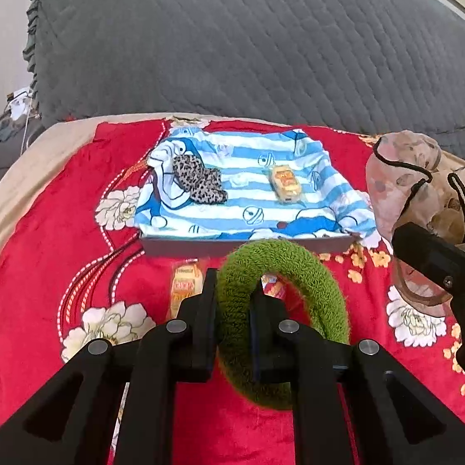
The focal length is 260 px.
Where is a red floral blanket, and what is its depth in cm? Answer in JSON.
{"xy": [39, 257], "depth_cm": 30.3}
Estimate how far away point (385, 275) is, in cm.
32.8
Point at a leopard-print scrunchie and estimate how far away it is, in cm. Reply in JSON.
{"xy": [198, 178], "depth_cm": 42.3}
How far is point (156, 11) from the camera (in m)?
0.522
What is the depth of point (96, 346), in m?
0.064
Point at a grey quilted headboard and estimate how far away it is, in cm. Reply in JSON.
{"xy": [260, 32], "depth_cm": 58.5}
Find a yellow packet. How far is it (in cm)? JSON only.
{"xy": [285, 182], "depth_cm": 44.4}
